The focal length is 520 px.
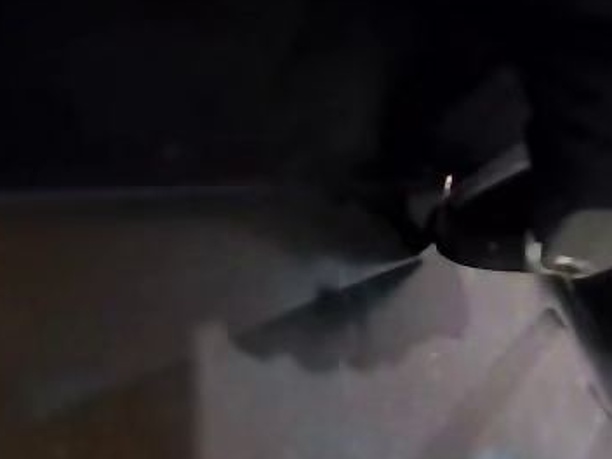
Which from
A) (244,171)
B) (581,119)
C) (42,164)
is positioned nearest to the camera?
(581,119)

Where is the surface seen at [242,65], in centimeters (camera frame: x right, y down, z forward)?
(-0.9, -2.1, 7.2)

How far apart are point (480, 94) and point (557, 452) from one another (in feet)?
0.25

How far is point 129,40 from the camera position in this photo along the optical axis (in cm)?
7.3

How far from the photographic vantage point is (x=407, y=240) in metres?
0.11

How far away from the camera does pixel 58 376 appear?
0.243 ft

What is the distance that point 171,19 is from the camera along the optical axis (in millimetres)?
64

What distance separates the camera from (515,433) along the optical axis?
104 millimetres

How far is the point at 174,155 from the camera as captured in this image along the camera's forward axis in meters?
0.12

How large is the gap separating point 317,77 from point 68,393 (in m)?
0.06

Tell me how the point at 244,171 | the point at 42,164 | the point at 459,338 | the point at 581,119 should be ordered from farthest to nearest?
the point at 244,171 → the point at 459,338 → the point at 42,164 → the point at 581,119

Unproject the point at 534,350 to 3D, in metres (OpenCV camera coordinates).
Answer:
(0.050, 0.027, 0.121)

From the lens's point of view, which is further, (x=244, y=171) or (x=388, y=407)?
(x=244, y=171)

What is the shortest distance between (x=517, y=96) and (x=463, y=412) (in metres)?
0.06

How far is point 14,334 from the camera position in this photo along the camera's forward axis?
0.07 metres

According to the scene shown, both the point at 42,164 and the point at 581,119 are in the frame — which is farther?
the point at 42,164

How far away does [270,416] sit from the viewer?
10.1 centimetres

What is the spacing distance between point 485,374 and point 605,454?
0.04 m

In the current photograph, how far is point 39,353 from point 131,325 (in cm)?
2.4

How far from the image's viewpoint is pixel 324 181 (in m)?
0.11

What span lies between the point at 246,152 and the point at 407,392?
0.226 ft

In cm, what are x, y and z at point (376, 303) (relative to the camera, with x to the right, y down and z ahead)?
(1.6, 1.7, 11.9)

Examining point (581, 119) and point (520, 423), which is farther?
point (520, 423)
